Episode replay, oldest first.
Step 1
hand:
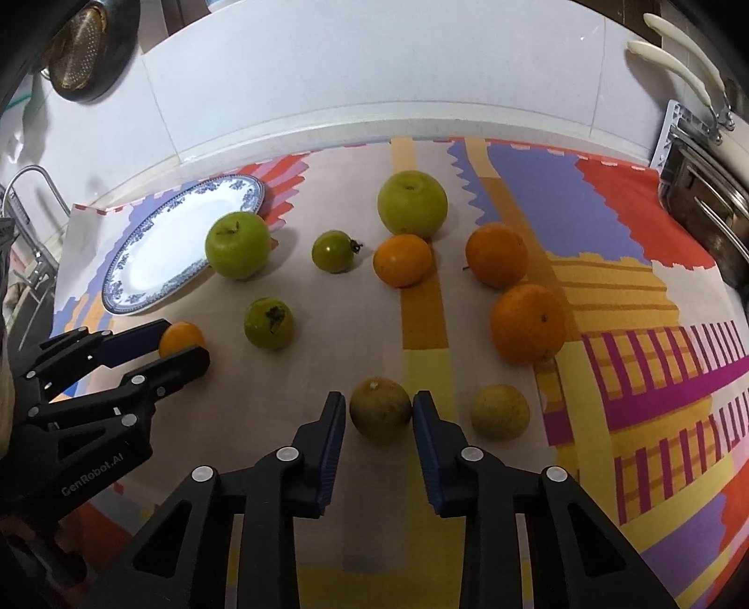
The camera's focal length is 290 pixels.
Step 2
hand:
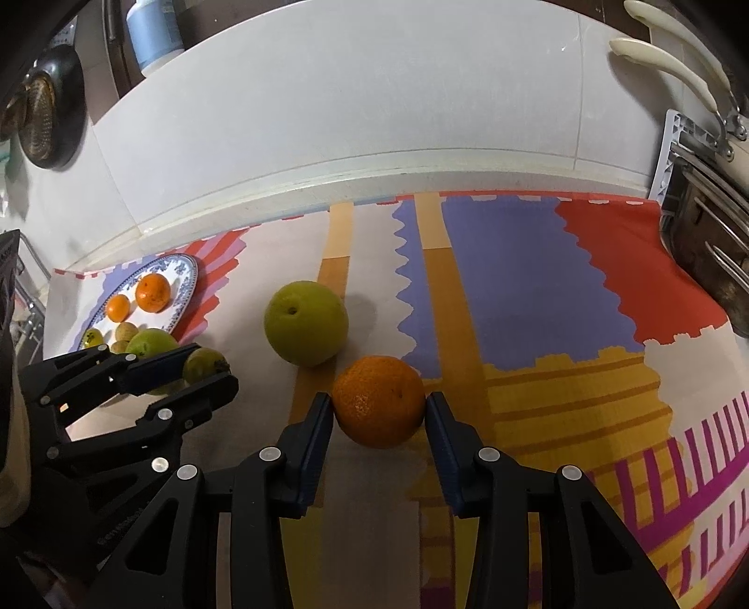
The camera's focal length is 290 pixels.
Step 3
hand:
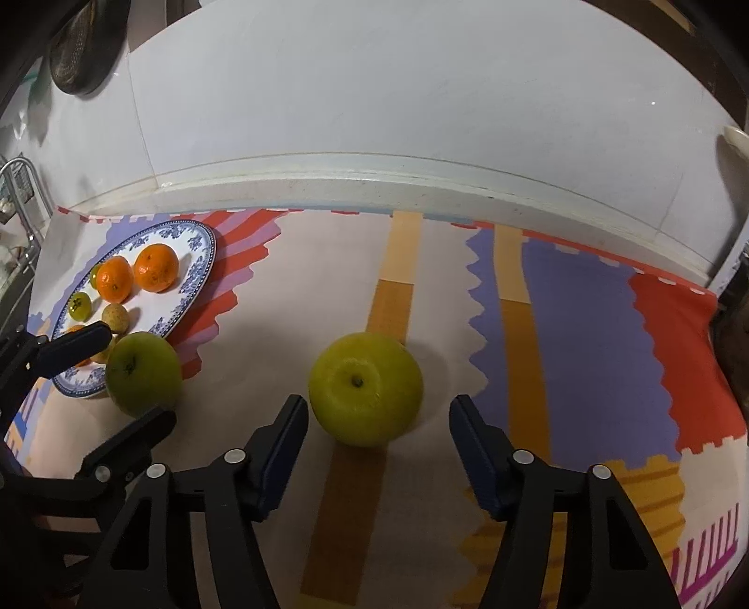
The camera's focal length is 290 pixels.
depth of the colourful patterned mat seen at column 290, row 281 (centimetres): 20.1
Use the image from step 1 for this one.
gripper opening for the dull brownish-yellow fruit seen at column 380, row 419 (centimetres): 2.6
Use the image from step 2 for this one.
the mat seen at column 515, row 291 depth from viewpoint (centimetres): 19.3
